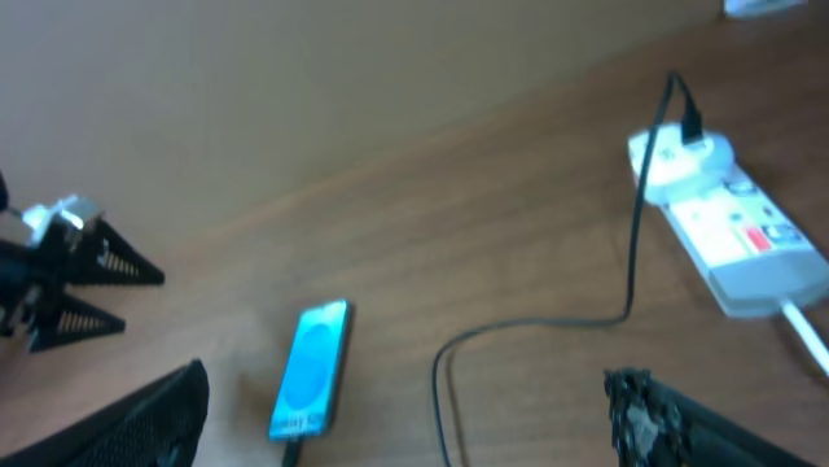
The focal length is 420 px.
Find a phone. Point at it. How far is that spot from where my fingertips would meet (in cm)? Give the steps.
Where the fingertips would meet: at (409, 386), depth ≈ 9.5 cm
Phone: at (303, 410), depth ≈ 39.4 cm
Ahead = object depth - fingertip depth = 39.4 - 9.5 = 29.9 cm
Right of the fingertips ≈ -10.0 cm
Down from the fingertips ≈ 13.3 cm
Total distance = √(ahead² + right² + down²) = √(29.9² + (-10.0)² + 13.3²) = 34.2 cm
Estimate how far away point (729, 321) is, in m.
0.295
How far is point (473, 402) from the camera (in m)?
0.337
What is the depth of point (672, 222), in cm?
36.2
